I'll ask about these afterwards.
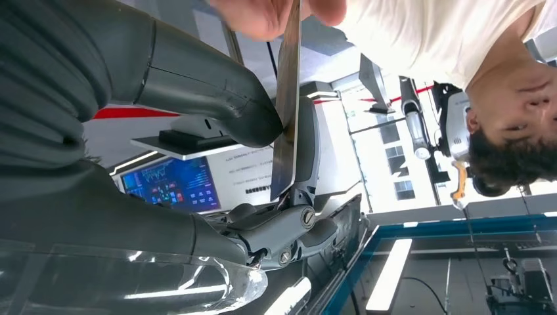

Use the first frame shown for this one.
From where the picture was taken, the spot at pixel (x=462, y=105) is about 1.54 m away.
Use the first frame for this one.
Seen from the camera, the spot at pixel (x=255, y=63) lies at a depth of 3.66 m.
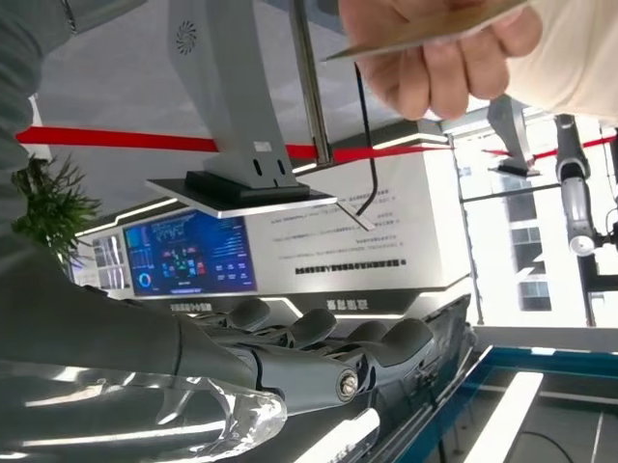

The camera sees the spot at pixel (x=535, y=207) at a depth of 5.69 m.
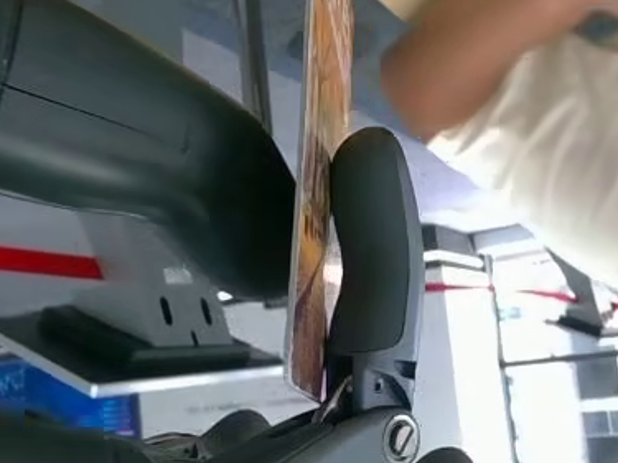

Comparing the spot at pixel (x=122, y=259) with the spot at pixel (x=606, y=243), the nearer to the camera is the spot at pixel (x=606, y=243).
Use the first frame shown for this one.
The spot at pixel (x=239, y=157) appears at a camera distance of 6.49 m.
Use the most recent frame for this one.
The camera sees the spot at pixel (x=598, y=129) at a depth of 0.60 m.
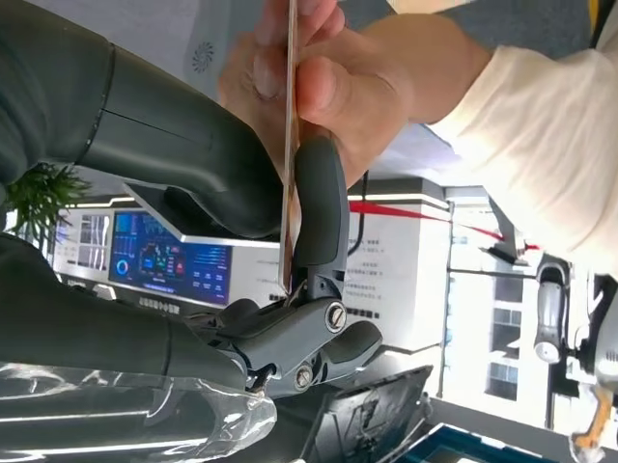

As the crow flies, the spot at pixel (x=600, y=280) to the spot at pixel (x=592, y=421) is 0.50 m.
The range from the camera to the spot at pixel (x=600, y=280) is 1.56 m.
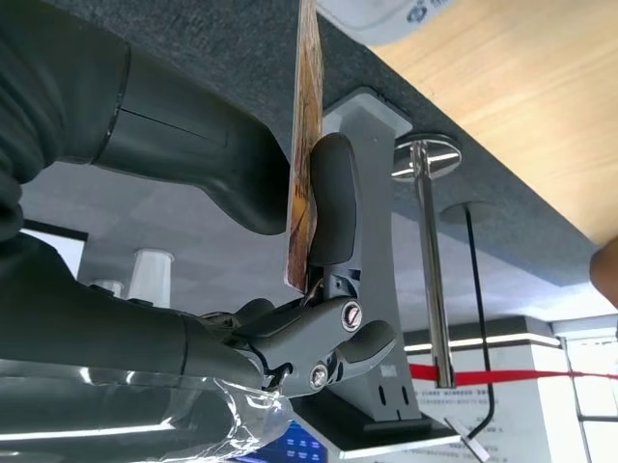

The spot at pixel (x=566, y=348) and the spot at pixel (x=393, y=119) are 5.74 m apart.
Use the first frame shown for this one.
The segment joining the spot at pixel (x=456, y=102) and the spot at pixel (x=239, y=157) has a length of 5.28 m.
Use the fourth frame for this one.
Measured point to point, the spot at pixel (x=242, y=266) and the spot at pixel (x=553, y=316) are 5.41 m apart.
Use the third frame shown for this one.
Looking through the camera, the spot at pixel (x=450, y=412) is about 5.42 m away.
